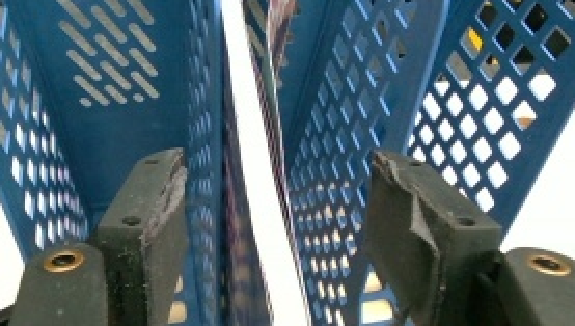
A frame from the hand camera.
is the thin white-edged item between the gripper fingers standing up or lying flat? it's standing upright, leaning a little to one side.
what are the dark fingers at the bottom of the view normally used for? they're used for gripping and picking things up.
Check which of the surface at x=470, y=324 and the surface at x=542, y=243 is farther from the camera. surface at x=542, y=243
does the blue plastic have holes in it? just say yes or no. yes
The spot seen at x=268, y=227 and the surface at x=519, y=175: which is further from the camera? surface at x=519, y=175
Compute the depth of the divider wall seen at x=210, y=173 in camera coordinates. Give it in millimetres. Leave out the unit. 206
